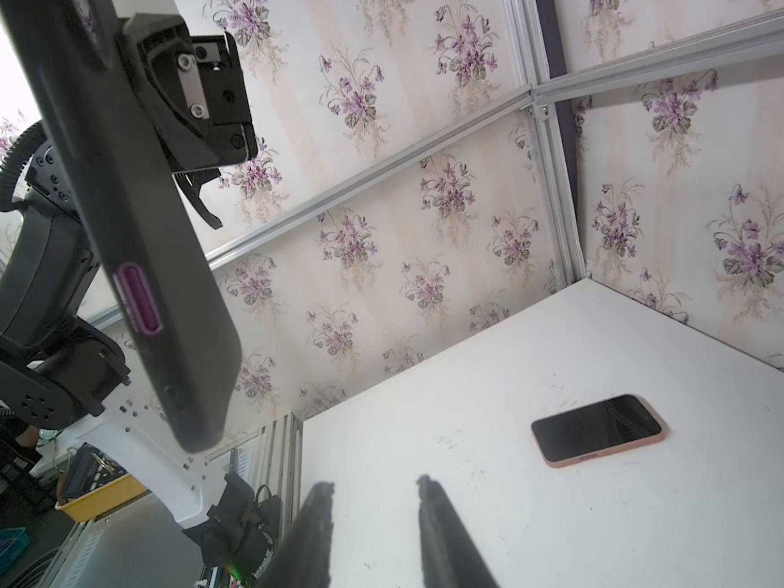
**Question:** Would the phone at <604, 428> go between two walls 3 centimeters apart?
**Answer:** No.

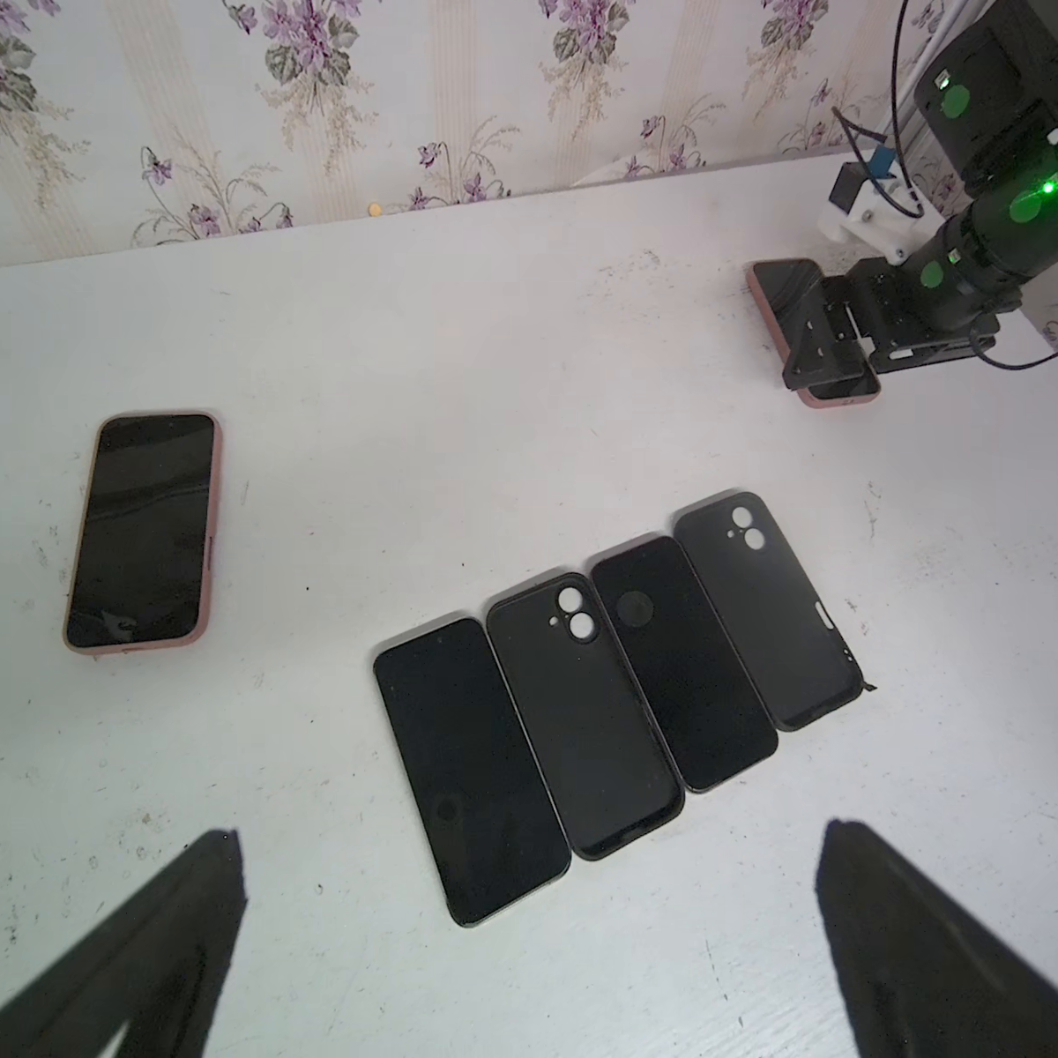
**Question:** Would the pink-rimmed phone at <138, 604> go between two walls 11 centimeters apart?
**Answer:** Yes.

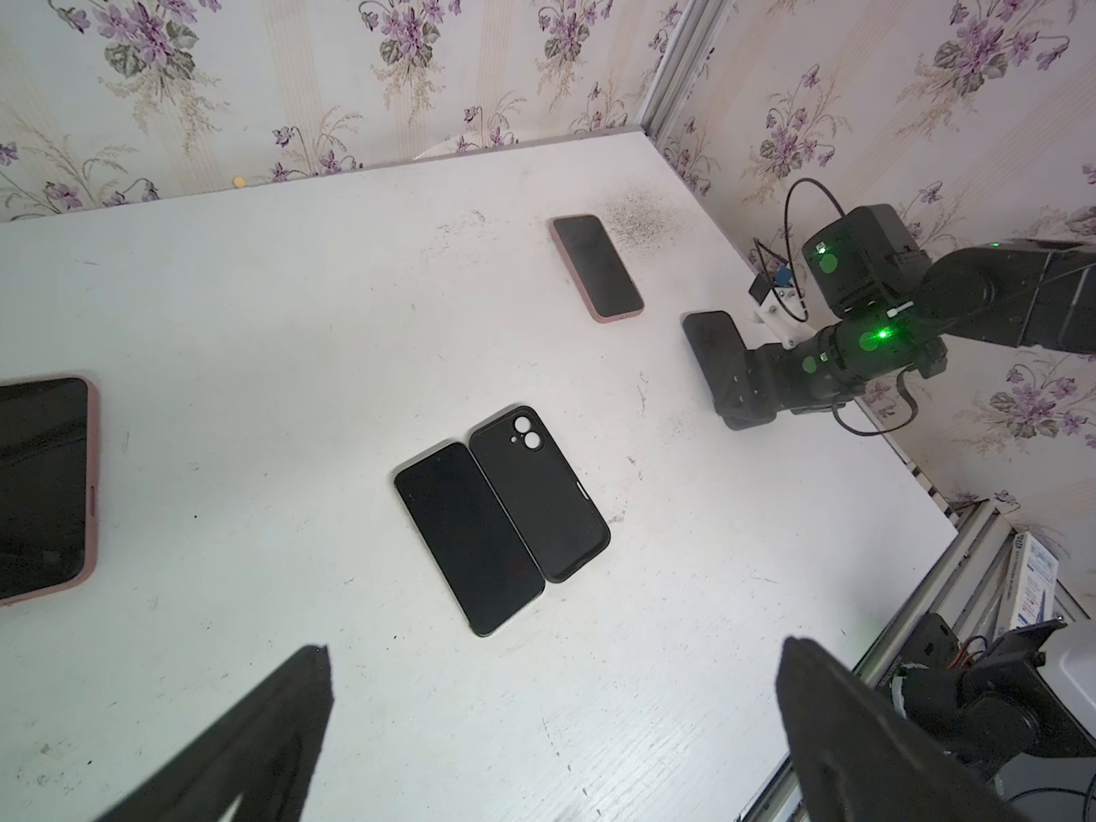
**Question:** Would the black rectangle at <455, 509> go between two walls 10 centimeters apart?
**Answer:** Yes.

